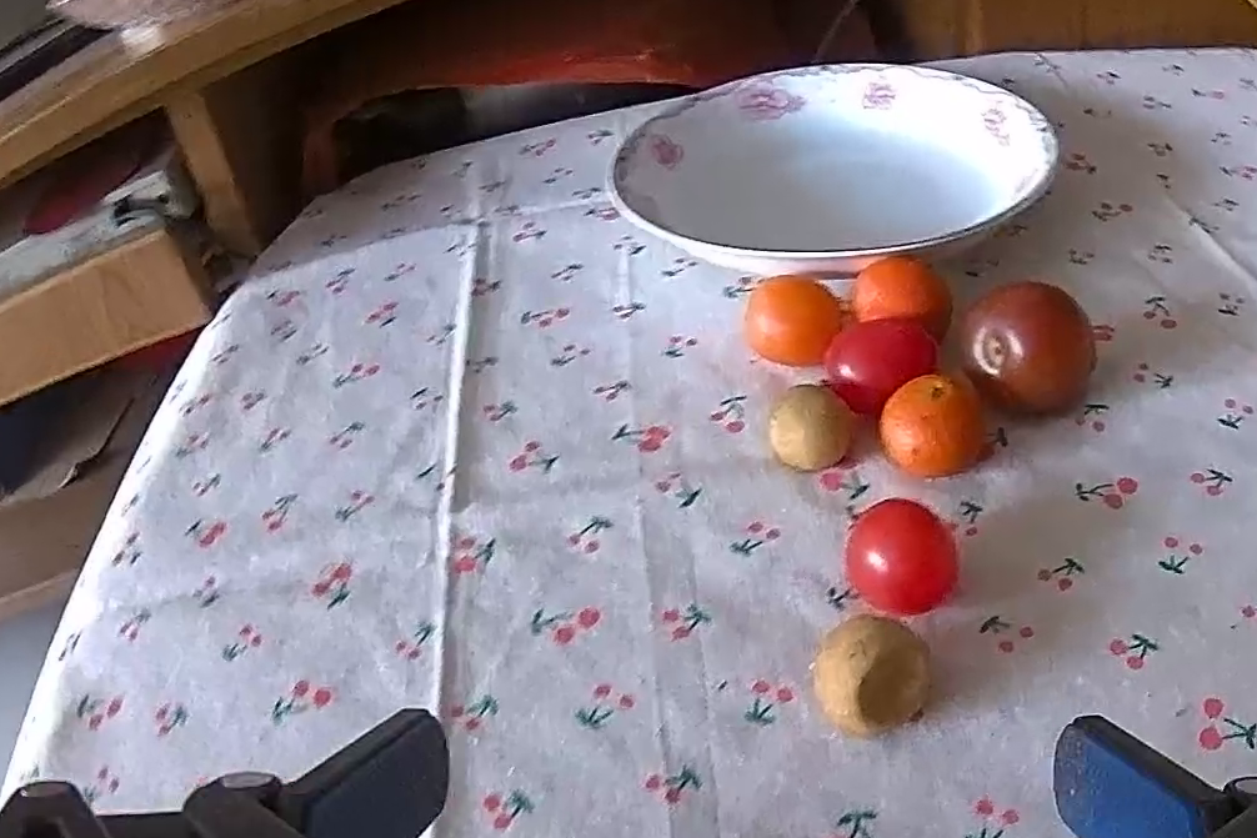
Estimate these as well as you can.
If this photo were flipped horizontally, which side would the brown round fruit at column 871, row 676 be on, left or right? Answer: left
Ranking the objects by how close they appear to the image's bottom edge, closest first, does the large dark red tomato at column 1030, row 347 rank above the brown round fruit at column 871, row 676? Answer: no
